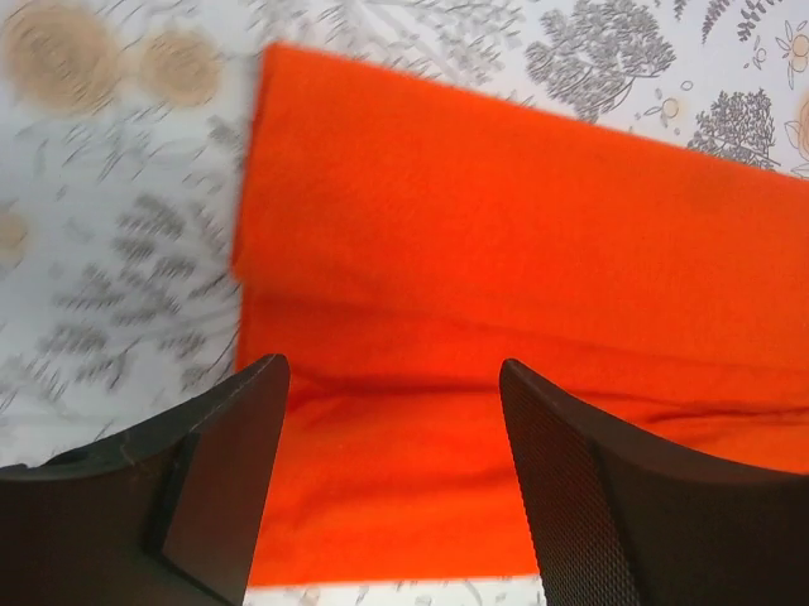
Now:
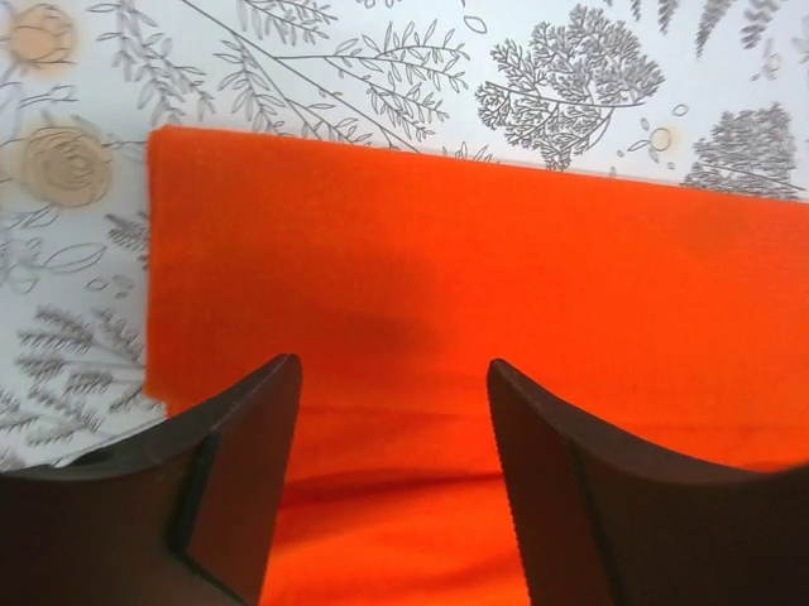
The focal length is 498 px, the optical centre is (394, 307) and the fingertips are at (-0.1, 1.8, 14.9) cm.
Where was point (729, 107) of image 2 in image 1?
[725, 88]
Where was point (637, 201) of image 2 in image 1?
[650, 157]
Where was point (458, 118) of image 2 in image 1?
[511, 69]
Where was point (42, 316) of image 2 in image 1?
[141, 203]
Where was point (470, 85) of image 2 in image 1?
[523, 43]
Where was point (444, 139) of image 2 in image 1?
[499, 86]
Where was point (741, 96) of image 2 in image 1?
[734, 80]
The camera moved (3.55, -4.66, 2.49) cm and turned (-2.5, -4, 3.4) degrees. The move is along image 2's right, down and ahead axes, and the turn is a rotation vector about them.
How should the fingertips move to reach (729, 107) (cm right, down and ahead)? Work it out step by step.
Same point in image 1: (725, 88)
Lens distortion: small
With the camera's turn undone = (725, 88) rotated by (2.5, 4, -3.4) degrees = (770, 28)
Shift in y = 28 - 107 = -79 px
Pixels from centre = 28 - 307 = -279 px
Depth = (focal length · move down - pixels from centre · move ahead) / shift = (498 · (-4.66) - (-279) · 2.49) / (-79) = (-2320.68 - (-694.71)) / (-79) = -1625.97 / (-79) = 20.6 cm
Right of the camera ≈ 14.1 cm
Down from the camera ≈ -8.4 cm
Offset = (right, down, depth) - fingertips = (14.1, -8.4, 20.6) - (-0.1, 1.8, 14.9) = (14.2, -10.2, 5.7) cm
Would closing now pinch that exact spot? no
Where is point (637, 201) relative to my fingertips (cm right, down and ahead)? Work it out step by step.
Same point in image 1: (650, 157)
Lens distortion: small
With the camera's turn undone = (650, 157) rotated by (2.5, 4, -3.4) degrees = (689, 110)
Shift in y = 110 - 201 = -91 px
Pixels from centre = 110 - 307 = -197 px
Depth = (focal length · move down - pixels from centre · move ahead) / shift = (498 · (-4.66) - (-197) · 2.49) / (-91) = (-2320.68 - (-490.53)) / (-91) = -1830.15 / (-91) = 20.1 cm
Right of the camera = (x - centre x) · depth / focal length = (637 - 394) · 20.1 / 498 = 9.8 cm
Down from the camera = (y - centre y) · depth / focal length = (201 - 307) · 20.1 / 498 = -4.3 cm
Offset = (right, down, depth) - fingertips = (9.8, -4.3, 20.1) - (-0.1, 1.8, 14.9) = (9.9, -6.1, 5.2) cm
Would closing now pinch that exact spot? no
